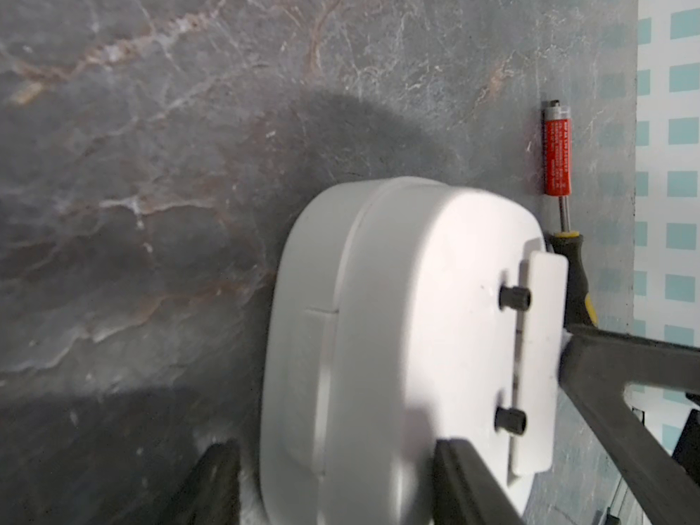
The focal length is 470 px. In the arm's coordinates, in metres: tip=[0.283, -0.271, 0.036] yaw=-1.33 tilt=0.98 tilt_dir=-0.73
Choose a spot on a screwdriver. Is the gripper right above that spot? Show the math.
Screwdriver: pixel (556, 156)
Where the gripper would land: (328, 472)
Offset right in the image ≈ 0.215 m
Offset up in the image ≈ 0.079 m
Image right, in the arm's axes = (cos(yaw), sin(yaw)) = (cos(-1.33), sin(-1.33)) = (0.238, -0.971)
Image up, in the arm's axes = (-sin(yaw), cos(yaw)) = (0.971, 0.238)
Move = offset right · image right + offset up · image up = 0.215 · (0.238, -0.971) + 0.079 · (0.971, 0.238) = (0.128, -0.190) m
Goal = tip + move = (0.283, -0.271) + (0.128, -0.190) = (0.411, -0.461) m
Distance to move = √(0.128² + (-0.190)²) = 0.229 m
Lined up (within 0.02 m)? 0.229 ≥ 0.02, so no
